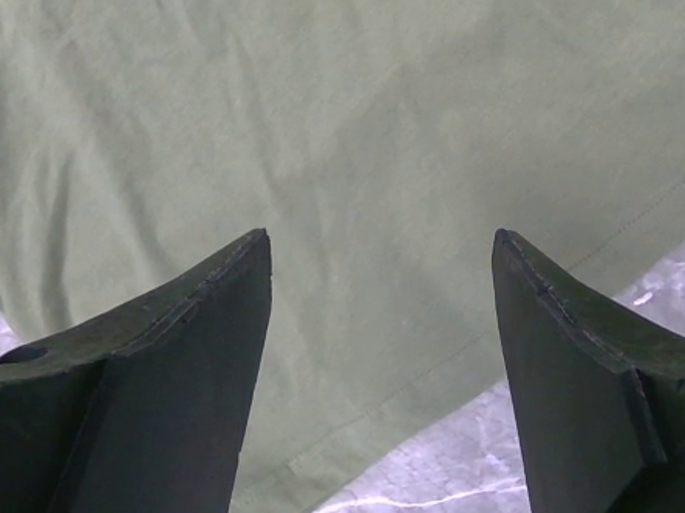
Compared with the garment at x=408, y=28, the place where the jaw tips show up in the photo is lower.
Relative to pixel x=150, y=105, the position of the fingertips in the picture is lower.
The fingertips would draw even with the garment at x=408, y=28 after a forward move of 4.8 in.
